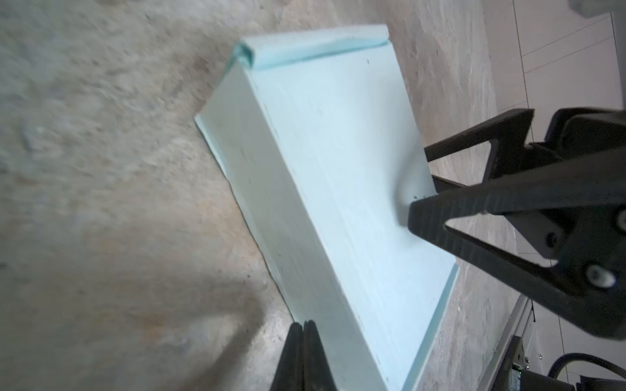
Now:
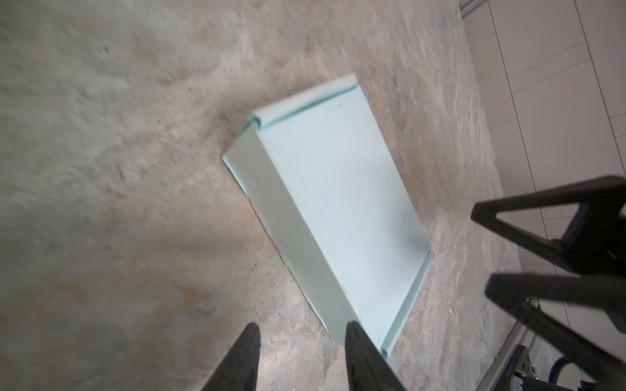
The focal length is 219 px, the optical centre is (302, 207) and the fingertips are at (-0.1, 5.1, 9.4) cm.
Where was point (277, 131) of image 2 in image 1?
[280, 77]
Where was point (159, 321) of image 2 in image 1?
[102, 372]
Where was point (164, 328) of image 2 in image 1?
[111, 380]
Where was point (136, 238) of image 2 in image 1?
[57, 248]
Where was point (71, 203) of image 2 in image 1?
out of view
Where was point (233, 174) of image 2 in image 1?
[209, 146]
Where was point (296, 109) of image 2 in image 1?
[309, 54]
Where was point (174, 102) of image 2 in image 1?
[123, 34]
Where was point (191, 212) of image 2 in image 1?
[153, 205]
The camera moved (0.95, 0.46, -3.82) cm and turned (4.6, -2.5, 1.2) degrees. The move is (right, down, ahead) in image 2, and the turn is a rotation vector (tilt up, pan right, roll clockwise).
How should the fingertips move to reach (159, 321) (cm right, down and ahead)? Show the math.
Same point in image 1: (102, 372)
Lens distortion: small
Without the rotation = (102, 372) rotated by (-4.6, 2.5, -1.2) degrees = (110, 398)
Shift in y = 398 − 321 = 77 px
Pixels from centre = 398 − 207 = 191 px
Depth = (focal length × move down − pixels from centre × move ahead) / shift = (219 × 0.46 − 191 × (-3.82)) / 77 = (100.74 − (-729.62)) / 77 = 830.36 / 77 = 10.8 cm
Right of the camera ≈ -7.0 cm
Down from the camera ≈ 5.2 cm
Offset = (right, down, depth) − fingertips = (-7.0, 5.2, 10.8) − (-0.1, 5.1, 9.4) = (-6.9, 0.1, 1.4) cm
Between the fingers? no
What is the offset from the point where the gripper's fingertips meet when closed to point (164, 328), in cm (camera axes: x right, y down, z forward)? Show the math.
Same point in image 1: (111, 380)
Lens distortion: small
Without the rotation = (111, 380) rotated by (-4.6, 2.5, -1.2) degrees = (119, 407)
Shift in y = 407 − 328 = 79 px
Pixels from centre = 407 − 207 = 200 px
Depth = (focal length × move down − pixels from centre × move ahead) / shift = (219 × 0.46 − 200 × (-3.82)) / 79 = (100.74 − (-764)) / 79 = 864.74 / 79 = 10.9 cm
Right of the camera ≈ -6.9 cm
Down from the camera ≈ 5.6 cm
Offset = (right, down, depth) − fingertips = (-6.9, 5.6, 10.9) − (-0.1, 5.1, 9.4) = (-6.8, 0.5, 1.5) cm
Between the fingers? no
